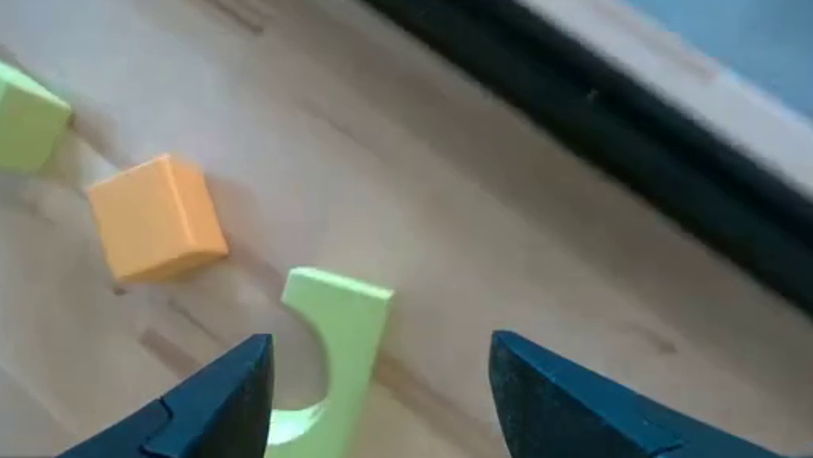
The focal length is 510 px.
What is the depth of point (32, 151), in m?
0.180
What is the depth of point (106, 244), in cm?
15.3
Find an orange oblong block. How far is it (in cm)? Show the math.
Position in the image: (151, 203)
Edge pixels: (101, 239), (211, 201)
Size in pixels = sqrt((211 - 101)^2 + (239 - 201)^2) = 116 px
Real size ≈ 3.6 cm
Distance = focal length * real size / size in pixels = 510 * 3.6 / 116 = 15.8 cm
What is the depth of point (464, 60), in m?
0.162
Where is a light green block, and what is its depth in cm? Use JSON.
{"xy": [340, 302], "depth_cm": 14.1}
